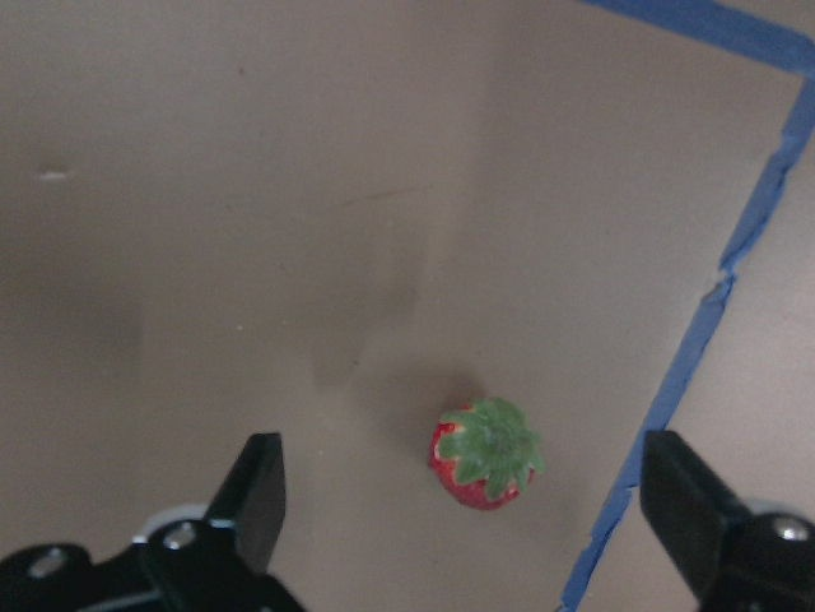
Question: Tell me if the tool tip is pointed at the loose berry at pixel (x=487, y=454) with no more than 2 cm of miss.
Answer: yep

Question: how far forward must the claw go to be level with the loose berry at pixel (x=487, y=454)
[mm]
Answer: 5 mm

